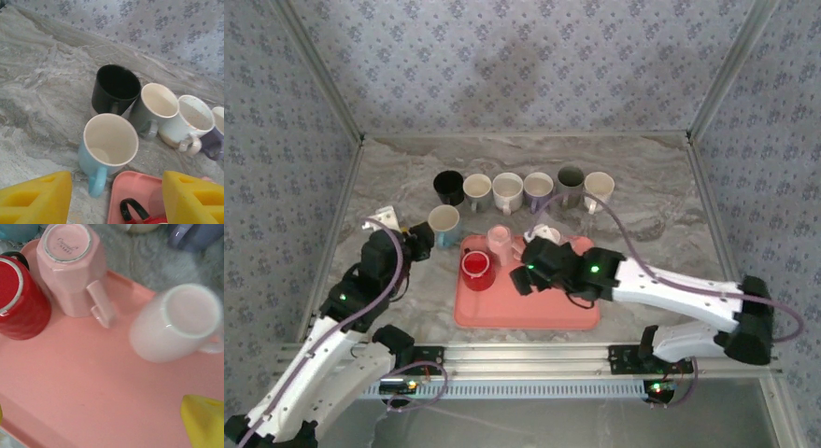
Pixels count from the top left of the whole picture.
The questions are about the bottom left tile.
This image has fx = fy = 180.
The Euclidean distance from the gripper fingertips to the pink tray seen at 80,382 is 6.4 inches.
